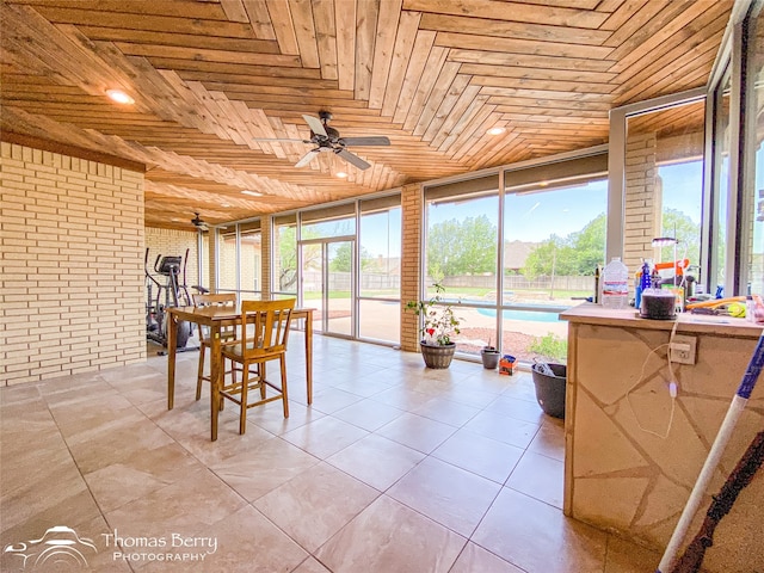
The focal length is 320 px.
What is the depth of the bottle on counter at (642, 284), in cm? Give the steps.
Endpoints: (646, 259), (639, 309)
Real size ≈ 30.3 cm
Size in pixels = √((646 − 639)² + (309 − 259)²) = 50 px
Distance = focal length × real size / size in pixels = 320 × 30.3 / 50 = 193.9 cm
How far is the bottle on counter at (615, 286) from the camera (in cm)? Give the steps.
Endpoints: (615, 257), (614, 308)
Real size ≈ 32.5 cm
Size in pixels = √((615 − 614)² + (308 − 257)²) = 51 px
Distance = focal length × real size / size in pixels = 320 × 32.5 / 51 = 203.9 cm
